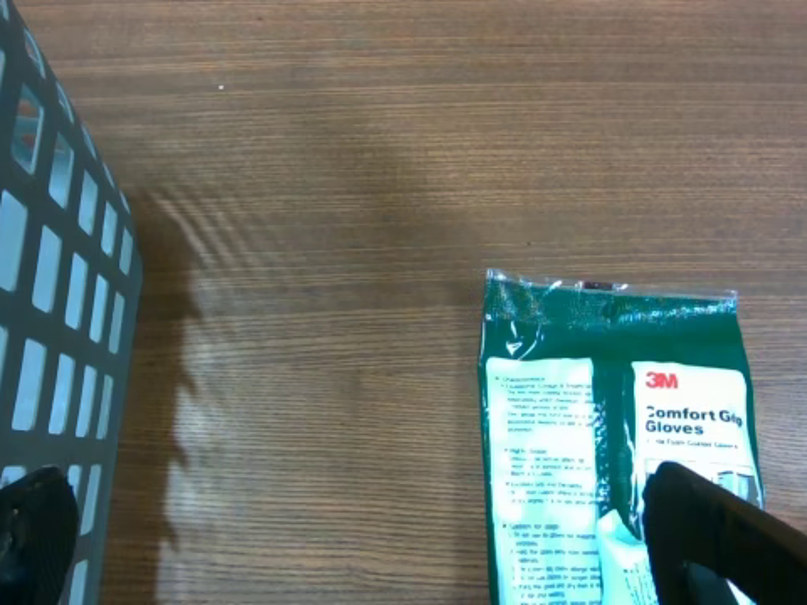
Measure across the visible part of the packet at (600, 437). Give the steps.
Physical size ≈ 13.1 cm
Endpoints: (483, 437), (754, 437)
Size in the image = 754 − 483 = 271 px
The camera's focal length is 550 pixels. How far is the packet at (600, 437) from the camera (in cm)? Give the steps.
Distance from the camera = focal length × physical size / size in the image = 550 × 13.1 / 271 = 26.6 cm
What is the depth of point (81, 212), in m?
0.20
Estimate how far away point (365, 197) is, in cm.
31.3
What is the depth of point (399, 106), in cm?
33.1
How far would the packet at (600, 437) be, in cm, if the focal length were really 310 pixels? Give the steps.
Distance from the camera = focal length × physical size / size in the image = 310 × 13.1 / 271 = 15.0 cm
